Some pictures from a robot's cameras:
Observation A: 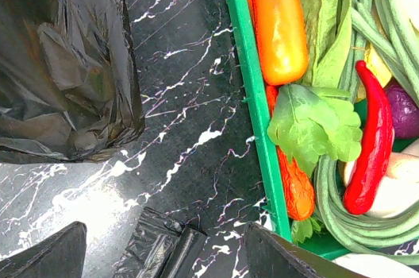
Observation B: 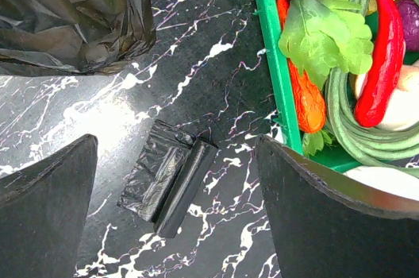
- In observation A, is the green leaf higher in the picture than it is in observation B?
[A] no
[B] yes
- [A] no
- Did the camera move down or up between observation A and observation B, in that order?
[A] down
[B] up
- [A] down
